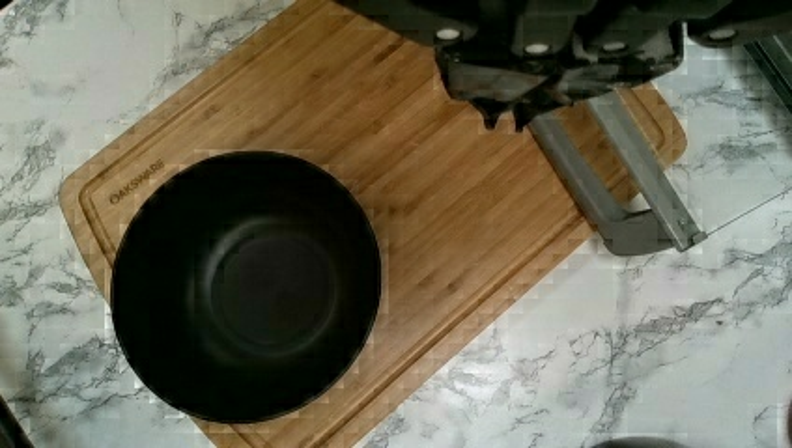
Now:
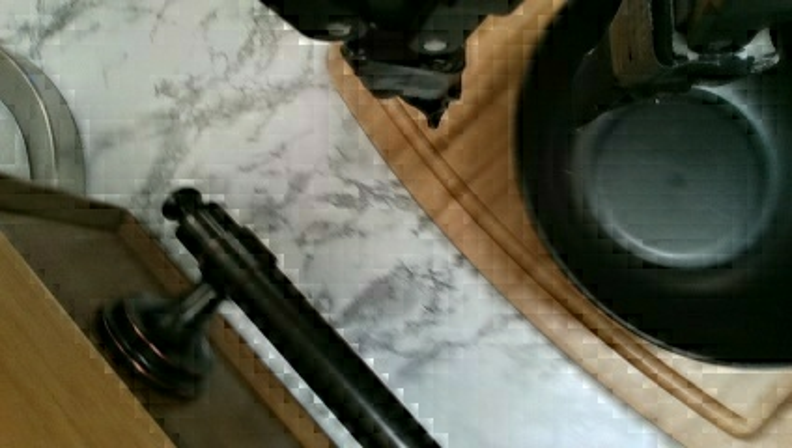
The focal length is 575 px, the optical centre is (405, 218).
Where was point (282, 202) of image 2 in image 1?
[22, 286]
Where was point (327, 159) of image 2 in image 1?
[59, 257]
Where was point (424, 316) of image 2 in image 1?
[105, 374]
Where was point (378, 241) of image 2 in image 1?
[82, 319]
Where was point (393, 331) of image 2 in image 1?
[82, 384]
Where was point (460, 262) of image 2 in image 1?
hidden
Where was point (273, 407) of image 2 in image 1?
out of view
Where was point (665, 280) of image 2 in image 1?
[250, 359]
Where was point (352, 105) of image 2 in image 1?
[71, 224]
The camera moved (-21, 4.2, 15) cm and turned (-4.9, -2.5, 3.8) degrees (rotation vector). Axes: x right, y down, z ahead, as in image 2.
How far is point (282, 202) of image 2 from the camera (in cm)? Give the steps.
Same point in image 1: (22, 286)
Lens distortion: small
Without the rotation = (22, 286) rotated by (4.9, 2.5, -3.8) degrees = (64, 259)
Shift in x = 64 - 282 = -218 px
Pixels from centre = 64 - 405 = -341 px
Depth = (focal length * move right - pixels from centre * move ahead) / shift = (575 * (-21) - (-341) * 15) / (-218) = (-12075 - (-5115)) / (-218) = -6960 / (-218) = 31.9 cm
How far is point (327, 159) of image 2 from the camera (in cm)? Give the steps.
Same point in image 1: (59, 257)
Lens distortion: small
Without the rotation = (59, 257) rotated by (4.9, 2.5, -3.8) degrees = (95, 229)
Shift in x = 95 - 327 = -232 px
Pixels from centre = 95 - 405 = -310 px
Depth = (focal length * move right - pixels from centre * move ahead) / shift = (575 * (-21) - (-310) * 15) / (-232) = (-12075 - (-4650)) / (-232) = -7425 / (-232) = 32.0 cm
